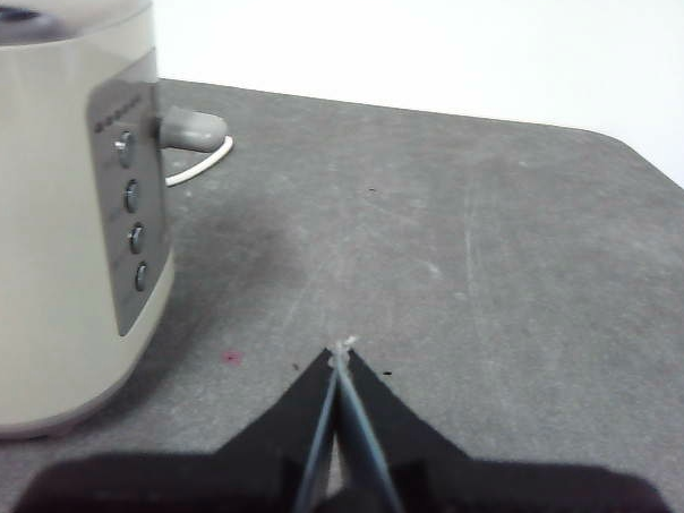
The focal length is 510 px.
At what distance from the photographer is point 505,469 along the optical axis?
0.06 metres

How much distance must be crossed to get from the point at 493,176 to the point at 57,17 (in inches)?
18.53

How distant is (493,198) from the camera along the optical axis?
1.659 ft

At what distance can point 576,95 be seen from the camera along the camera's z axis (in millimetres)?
711

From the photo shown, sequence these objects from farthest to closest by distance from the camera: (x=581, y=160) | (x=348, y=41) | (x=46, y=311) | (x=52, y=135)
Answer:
1. (x=348, y=41)
2. (x=581, y=160)
3. (x=46, y=311)
4. (x=52, y=135)

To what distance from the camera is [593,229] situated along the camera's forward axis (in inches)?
18.69

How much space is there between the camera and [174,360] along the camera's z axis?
279 mm

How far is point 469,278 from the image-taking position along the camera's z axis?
38.3cm

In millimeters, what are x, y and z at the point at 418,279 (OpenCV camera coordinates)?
(56, 17, 374)

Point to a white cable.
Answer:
(198, 167)

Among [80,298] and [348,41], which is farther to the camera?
[348,41]

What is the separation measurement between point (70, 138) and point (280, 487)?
0.15 m

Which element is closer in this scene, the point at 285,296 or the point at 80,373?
the point at 80,373

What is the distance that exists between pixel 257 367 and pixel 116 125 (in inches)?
5.83

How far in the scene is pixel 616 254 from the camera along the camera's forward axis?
0.44 m

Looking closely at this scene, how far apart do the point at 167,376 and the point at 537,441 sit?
196mm

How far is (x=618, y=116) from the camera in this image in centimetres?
72.5

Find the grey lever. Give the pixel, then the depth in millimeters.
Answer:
(194, 128), 244 millimeters

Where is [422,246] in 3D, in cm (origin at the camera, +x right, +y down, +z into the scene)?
(6.6, -0.8, 41.3)
